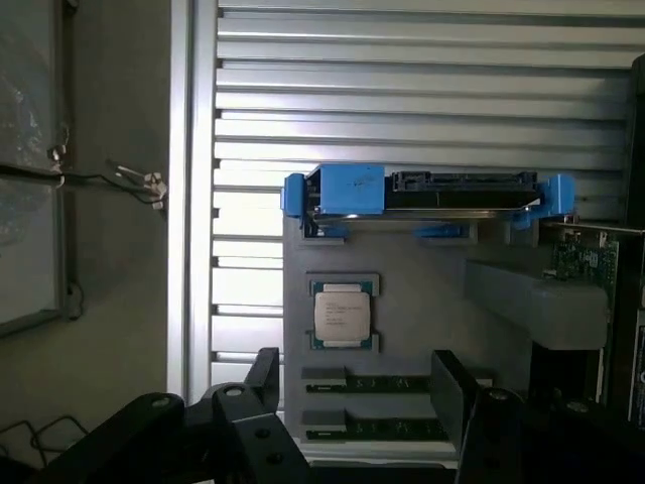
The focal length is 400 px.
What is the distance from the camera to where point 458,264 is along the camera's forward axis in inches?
12.36

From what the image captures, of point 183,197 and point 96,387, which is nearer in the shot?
point 183,197

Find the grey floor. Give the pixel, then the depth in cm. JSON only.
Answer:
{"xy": [112, 323], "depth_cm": 116.9}

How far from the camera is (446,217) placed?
17.2cm

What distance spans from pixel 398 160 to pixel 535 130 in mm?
113

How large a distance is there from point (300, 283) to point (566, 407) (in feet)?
0.770

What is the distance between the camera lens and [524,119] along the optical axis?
316 mm

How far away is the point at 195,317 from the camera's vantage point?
1.080 feet

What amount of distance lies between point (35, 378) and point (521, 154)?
1432 millimetres

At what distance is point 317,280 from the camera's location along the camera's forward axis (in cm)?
30.8

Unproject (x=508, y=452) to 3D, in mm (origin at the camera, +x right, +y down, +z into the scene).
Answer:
(39, 43, 81)

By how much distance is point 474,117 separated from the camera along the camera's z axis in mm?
317

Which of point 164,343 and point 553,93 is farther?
point 164,343

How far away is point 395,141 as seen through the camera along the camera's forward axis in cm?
32.0

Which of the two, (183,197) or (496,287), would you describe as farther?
(183,197)

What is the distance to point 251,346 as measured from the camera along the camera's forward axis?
330 mm

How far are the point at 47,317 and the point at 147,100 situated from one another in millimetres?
656

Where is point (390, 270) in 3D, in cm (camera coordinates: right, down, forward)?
(5.5, 1.9, 31.6)
